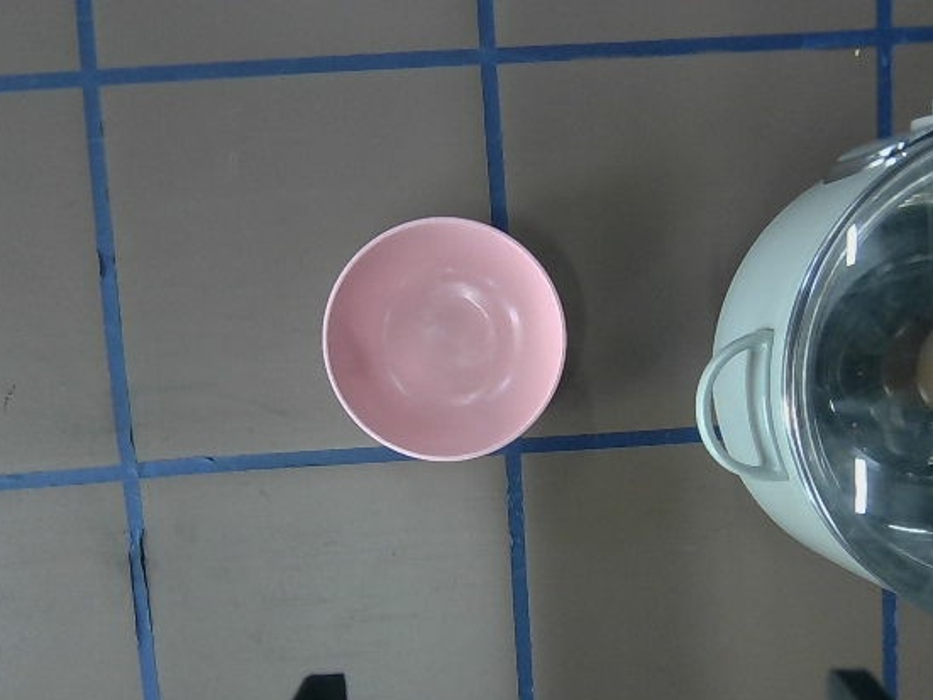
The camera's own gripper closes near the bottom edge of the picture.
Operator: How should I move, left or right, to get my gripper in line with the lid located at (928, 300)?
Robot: right
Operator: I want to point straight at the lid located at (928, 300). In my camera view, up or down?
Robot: up
